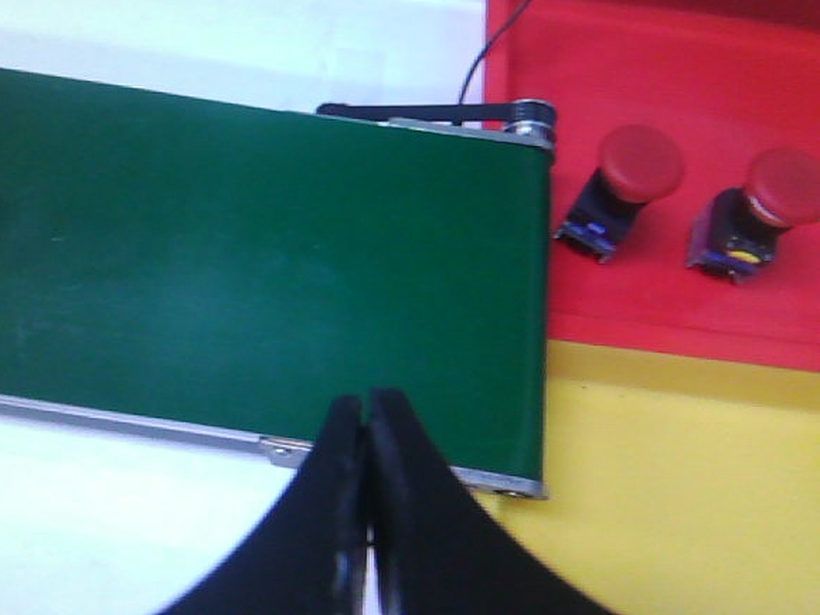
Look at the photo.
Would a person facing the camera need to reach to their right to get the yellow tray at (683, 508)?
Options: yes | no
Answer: no
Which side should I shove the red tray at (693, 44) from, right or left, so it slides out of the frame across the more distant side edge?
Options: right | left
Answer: right
